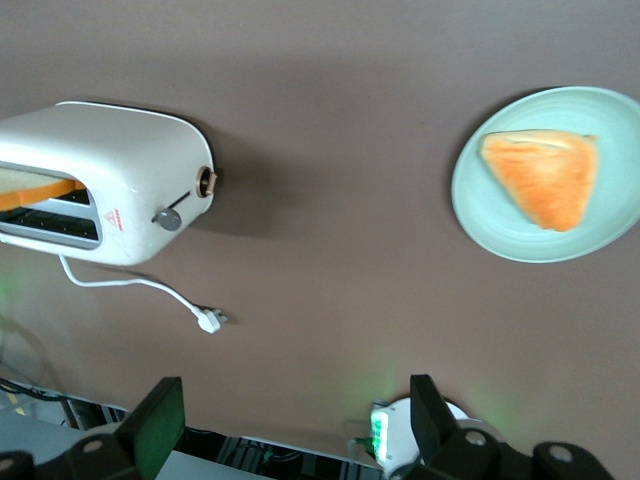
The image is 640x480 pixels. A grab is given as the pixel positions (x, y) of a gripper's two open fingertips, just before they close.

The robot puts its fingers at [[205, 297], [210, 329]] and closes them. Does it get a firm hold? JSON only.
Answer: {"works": true}

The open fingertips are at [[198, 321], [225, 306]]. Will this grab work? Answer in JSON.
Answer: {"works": true}

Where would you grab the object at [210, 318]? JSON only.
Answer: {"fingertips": [[196, 320], [222, 303]]}

